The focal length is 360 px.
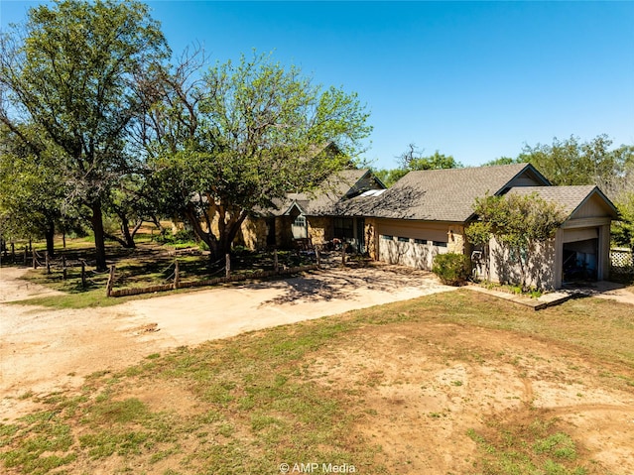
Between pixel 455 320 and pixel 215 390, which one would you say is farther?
pixel 455 320

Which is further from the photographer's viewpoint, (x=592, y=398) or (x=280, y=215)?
(x=280, y=215)

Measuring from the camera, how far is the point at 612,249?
18.3 meters

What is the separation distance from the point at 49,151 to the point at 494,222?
21.2 meters

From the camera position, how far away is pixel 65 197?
16.7 m

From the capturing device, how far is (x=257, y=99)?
17.7 meters

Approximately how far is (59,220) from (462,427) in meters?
28.7

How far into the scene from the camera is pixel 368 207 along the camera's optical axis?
23.6 m

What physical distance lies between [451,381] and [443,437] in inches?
77.5

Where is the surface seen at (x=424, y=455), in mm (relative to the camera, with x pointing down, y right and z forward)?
(3265, 1603, 5361)

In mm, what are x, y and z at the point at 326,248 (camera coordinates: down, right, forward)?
(829, 756, 27202)

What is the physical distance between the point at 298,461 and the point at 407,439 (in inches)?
70.3

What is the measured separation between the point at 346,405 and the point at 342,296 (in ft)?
27.8

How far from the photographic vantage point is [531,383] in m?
7.45

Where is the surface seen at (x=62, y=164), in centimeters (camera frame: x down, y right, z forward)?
(-354, -1230, 1732)

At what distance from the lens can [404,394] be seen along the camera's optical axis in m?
7.09

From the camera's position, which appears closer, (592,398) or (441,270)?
(592,398)

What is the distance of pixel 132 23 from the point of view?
18.5 m

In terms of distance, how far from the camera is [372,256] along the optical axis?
77.8 ft

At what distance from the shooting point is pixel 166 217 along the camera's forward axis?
76.4 ft

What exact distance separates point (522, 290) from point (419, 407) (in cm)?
1107

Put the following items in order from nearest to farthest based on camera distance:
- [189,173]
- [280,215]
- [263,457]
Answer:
[263,457], [189,173], [280,215]

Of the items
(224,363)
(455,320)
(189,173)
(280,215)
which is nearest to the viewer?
(224,363)
